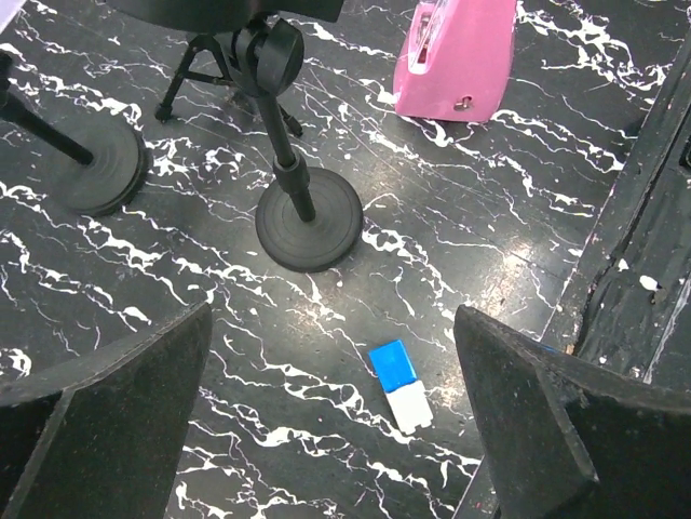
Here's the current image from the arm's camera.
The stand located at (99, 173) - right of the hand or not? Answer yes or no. no
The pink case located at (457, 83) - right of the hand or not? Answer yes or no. yes
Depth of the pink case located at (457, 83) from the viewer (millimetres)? 399 millimeters
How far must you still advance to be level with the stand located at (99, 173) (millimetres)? 272 millimeters
